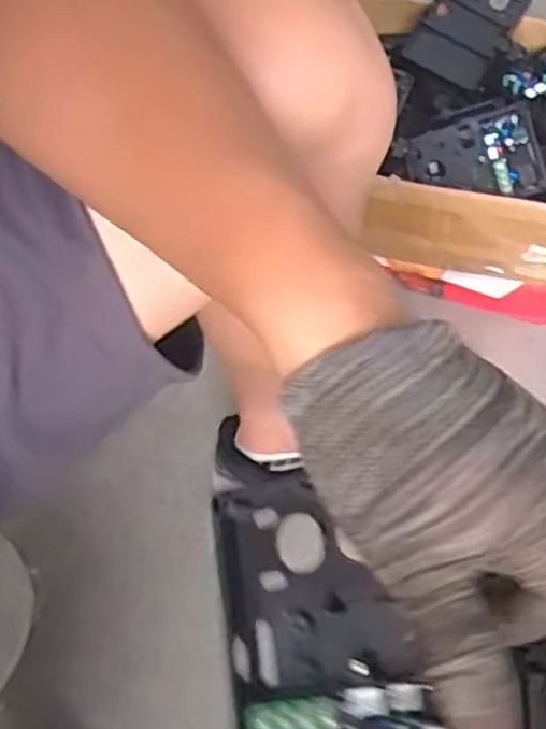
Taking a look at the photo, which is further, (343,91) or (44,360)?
(44,360)

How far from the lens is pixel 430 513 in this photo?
0.773 ft

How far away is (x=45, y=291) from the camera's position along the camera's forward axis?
42.6 cm

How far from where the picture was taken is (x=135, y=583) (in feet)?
2.53

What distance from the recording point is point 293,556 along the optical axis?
31.0 cm

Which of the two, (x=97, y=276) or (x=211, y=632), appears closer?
(x=97, y=276)

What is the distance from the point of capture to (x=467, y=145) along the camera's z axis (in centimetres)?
75.3

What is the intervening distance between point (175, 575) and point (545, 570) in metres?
0.58

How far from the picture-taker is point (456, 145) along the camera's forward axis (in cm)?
76.1

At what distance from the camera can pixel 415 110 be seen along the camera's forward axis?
0.79 metres

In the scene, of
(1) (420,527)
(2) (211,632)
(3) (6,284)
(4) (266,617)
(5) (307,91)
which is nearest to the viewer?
(1) (420,527)

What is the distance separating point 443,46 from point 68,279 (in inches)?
21.17

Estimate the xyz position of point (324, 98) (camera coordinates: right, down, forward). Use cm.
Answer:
(2.6, -12.8, 37.8)

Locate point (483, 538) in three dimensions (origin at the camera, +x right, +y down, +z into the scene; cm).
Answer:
(6.4, 5.3, 23.5)

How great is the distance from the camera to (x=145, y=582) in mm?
769

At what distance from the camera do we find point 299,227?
0.26 m

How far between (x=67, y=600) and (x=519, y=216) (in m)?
0.55

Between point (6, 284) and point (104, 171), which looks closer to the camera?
point (104, 171)

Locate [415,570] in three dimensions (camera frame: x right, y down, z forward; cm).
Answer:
(4.5, 6.4, 24.3)

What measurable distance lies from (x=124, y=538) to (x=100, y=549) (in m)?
0.02

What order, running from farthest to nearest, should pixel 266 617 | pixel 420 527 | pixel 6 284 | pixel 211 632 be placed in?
pixel 211 632 → pixel 6 284 → pixel 266 617 → pixel 420 527

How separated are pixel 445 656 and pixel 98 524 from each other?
1.980 feet

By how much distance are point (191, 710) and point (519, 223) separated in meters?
0.53
